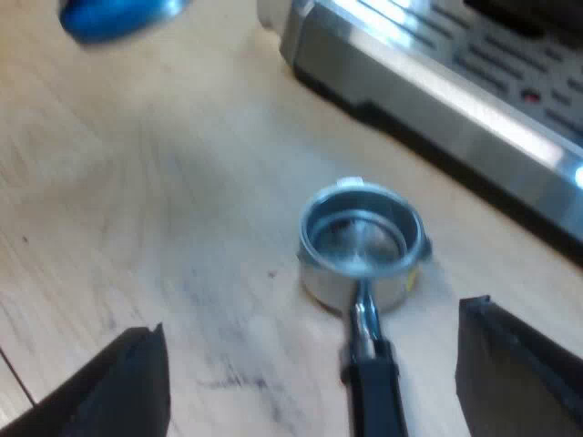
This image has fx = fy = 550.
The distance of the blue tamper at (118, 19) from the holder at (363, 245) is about 15.4 cm.
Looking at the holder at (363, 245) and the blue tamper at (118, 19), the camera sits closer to the blue tamper.
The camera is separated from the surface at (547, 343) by 8.7 cm.
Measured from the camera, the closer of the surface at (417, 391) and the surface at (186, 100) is the surface at (417, 391).
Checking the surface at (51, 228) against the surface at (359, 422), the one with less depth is the surface at (359, 422).
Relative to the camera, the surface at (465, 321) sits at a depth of 10.9 cm.
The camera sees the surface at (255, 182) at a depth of 33.1 cm.
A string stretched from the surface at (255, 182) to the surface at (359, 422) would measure 15.9 cm.
